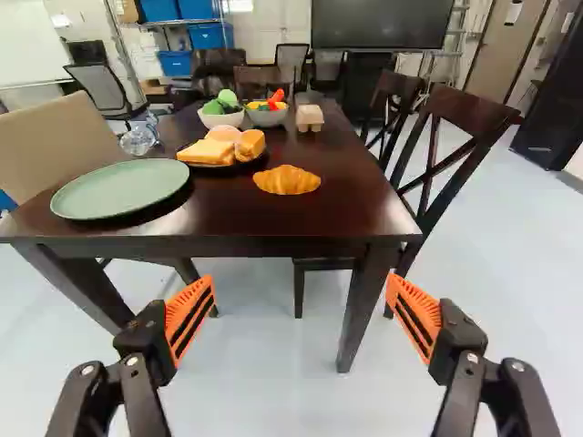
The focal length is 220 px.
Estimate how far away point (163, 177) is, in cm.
49.6
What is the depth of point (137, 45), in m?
3.04
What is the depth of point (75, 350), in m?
0.86
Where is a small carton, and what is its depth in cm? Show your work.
Pixel: (310, 117)
Edges: (295, 117), (323, 117)
Size in the image = 323 - 295 = 28 px
Actual size ~ 9.9 cm
Depth = focal length * actual size / size in the image = 220 * 9.9 / 28 = 77.8 cm
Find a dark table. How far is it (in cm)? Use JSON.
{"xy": [301, 219], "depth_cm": 38.9}
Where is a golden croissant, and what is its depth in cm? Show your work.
Pixel: (287, 180)
Edges: (252, 177), (320, 181)
Size in the image = sqrt((320 - 252)**2 + (181 - 177)**2) = 68 px
Actual size ~ 14.5 cm
Depth = focal length * actual size / size in the image = 220 * 14.5 / 68 = 46.9 cm
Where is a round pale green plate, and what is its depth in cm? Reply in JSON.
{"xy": [123, 190], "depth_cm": 46.0}
